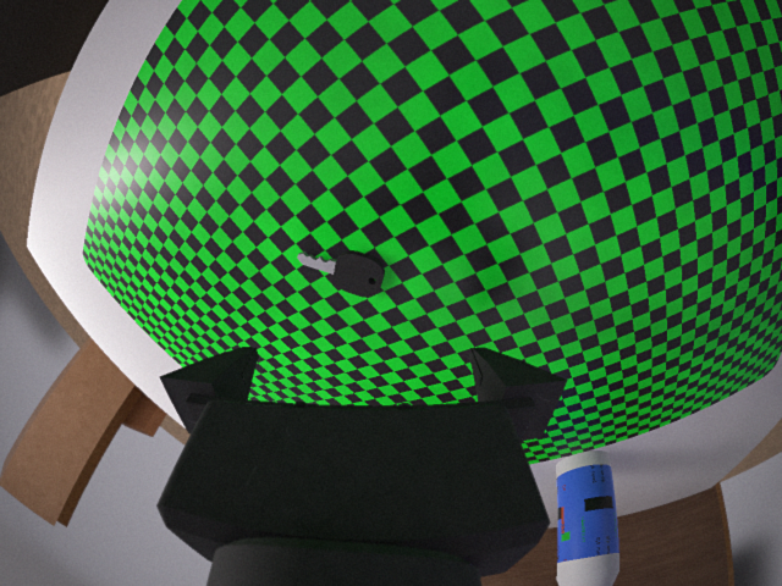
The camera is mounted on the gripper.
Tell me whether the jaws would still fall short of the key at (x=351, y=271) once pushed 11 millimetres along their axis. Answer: Yes.
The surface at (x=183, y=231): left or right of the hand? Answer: Left.
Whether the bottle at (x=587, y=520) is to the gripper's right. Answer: Yes.
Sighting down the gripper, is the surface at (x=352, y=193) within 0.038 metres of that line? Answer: No.
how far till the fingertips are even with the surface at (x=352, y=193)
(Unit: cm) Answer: About 1.5 centimetres.
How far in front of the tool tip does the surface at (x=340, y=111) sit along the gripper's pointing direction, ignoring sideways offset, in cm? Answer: About 0.7 centimetres.
